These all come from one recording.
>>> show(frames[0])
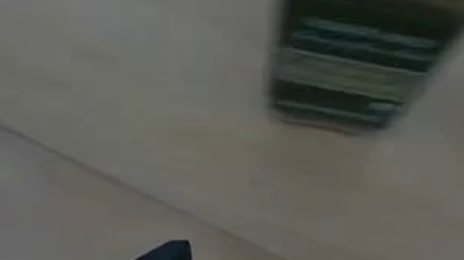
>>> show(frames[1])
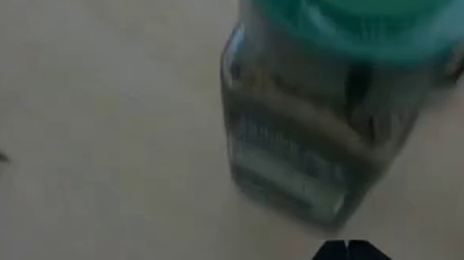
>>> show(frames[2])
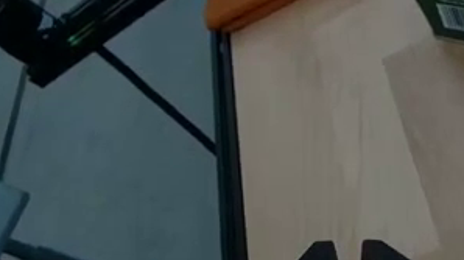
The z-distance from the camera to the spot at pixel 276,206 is 0.321 m.
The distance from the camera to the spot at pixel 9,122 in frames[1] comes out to 0.194 m.
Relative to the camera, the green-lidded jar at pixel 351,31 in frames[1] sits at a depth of 0.081 m.
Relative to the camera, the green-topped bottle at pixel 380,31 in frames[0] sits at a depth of 0.107 m.
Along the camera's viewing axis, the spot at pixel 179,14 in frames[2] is 2.118 m out.
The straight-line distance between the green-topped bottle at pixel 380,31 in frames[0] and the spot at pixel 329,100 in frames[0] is 0.040 m.
